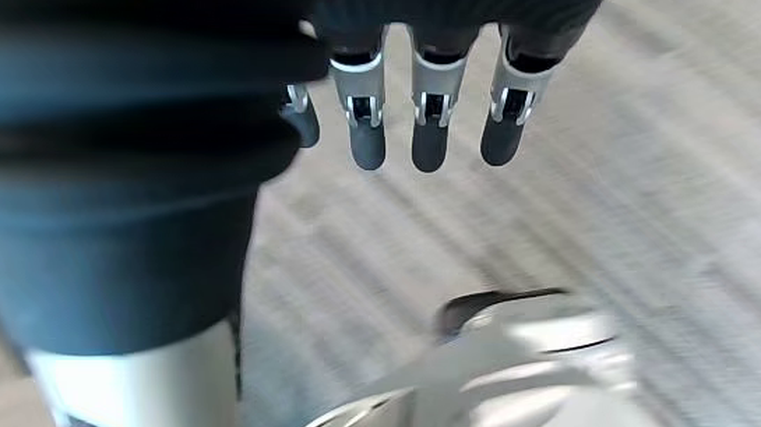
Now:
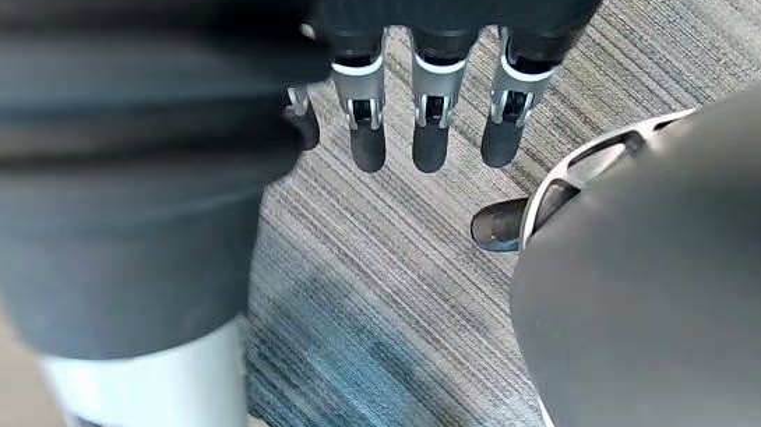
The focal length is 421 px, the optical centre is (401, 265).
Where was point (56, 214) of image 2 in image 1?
on the gripper
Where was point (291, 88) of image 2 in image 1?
on the gripper
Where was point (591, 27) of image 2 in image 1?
[555, 148]
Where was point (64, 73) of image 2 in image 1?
on the gripper
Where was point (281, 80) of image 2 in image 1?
on the gripper
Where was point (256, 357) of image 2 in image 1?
out of view
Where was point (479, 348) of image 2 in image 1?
out of view
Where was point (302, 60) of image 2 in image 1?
on the gripper
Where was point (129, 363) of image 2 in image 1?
on the gripper
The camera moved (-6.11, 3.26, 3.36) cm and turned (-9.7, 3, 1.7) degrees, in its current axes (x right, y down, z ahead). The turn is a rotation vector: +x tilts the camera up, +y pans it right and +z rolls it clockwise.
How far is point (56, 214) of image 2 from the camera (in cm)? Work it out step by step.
Same point in image 1: it moves with the camera, so can't triangulate
Depth ~ 4.8 cm
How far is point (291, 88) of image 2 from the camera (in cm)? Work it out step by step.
Same point in image 1: it moves with the camera, so can't triangulate
Depth ~ 5.8 cm
